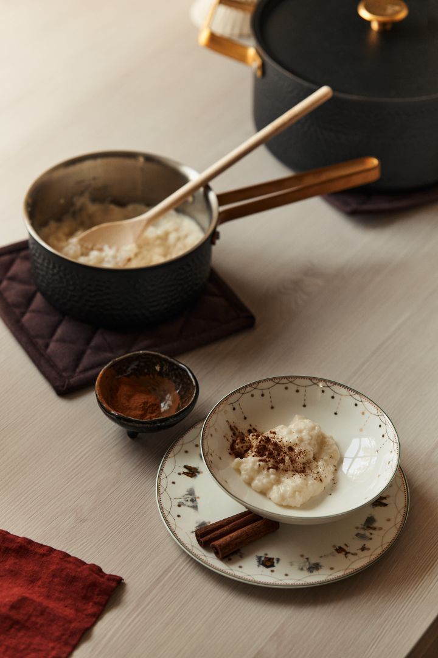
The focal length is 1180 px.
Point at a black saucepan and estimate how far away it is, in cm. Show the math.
Pixel: (150, 188)
Endpoints: (32, 264), (379, 167)
Apparent size = sqrt((379 - 32)^2 + (264 - 167)^2) = 360 px
Physical size: about 32.4 cm
Distance = focal length * physical size / apparent size = 1180 * 32.4 / 360 = 106.2 cm
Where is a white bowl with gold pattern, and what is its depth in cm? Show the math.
Pixel: (333, 418)
Endpoints: (203, 426), (398, 460)
Apparent size = sqrt((398 - 203)^2 + (460 - 426)^2) = 198 px
Physical size: about 15.4 cm
Distance = focal length * physical size / apparent size = 1180 * 15.4 / 198 = 91.8 cm
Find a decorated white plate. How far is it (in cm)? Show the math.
Pixel: (284, 544)
Endpoints: (158, 501), (385, 552)
Apparent size = sqrt((385 - 158)^2 + (552 - 501)^2) = 233 px
Physical size: about 17.4 cm
Distance = focal length * physical size / apparent size = 1180 * 17.4 / 233 = 88.1 cm
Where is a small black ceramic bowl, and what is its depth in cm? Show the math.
Pixel: (150, 383)
Endpoints: (95, 387), (198, 392)
Apparent size = sqrt((198 - 95)^2 + (392 - 387)^2) = 103 px
Physical size: about 8.3 cm
Distance = focal length * physical size / apparent size = 1180 * 8.3 / 103 = 95.1 cm
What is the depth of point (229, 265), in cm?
112.5
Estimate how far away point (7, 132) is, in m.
1.258
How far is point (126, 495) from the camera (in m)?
0.918
